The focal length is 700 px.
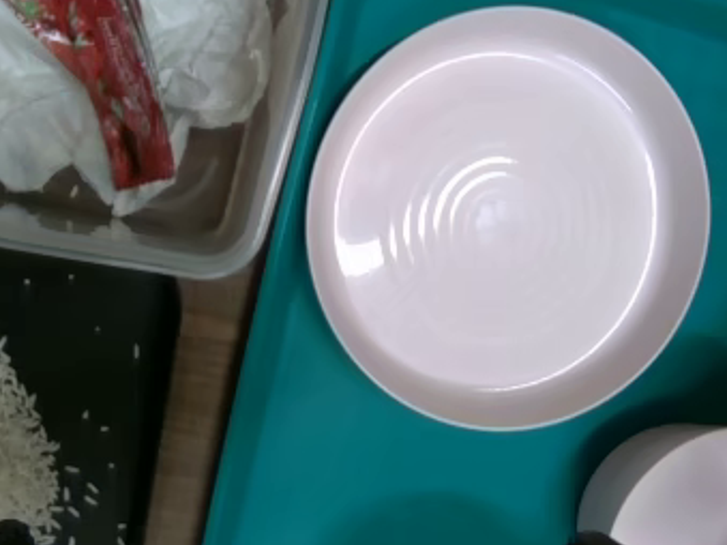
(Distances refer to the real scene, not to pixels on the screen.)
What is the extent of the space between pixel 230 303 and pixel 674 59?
0.786 feet

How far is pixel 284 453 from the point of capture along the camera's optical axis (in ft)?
1.061

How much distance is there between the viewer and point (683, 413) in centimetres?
36.4

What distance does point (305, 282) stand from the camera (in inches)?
12.57

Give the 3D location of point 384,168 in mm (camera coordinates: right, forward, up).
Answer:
(9, 320, 46)

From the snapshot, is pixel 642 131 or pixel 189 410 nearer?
pixel 189 410

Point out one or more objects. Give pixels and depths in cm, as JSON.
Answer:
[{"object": "red wrapper", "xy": [112, 76], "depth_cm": 26.1}]

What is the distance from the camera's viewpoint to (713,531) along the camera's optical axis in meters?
0.360

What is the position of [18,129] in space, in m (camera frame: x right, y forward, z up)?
(-0.141, 0.276, 0.058)

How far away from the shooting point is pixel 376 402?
331 mm

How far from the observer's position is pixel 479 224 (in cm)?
33.2

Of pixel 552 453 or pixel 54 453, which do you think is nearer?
pixel 54 453

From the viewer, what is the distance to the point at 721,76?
0.355 m

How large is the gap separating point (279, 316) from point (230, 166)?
0.232ft

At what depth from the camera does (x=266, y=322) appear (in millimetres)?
311

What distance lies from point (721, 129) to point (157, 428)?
0.305 m

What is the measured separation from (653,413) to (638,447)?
1.00 inches
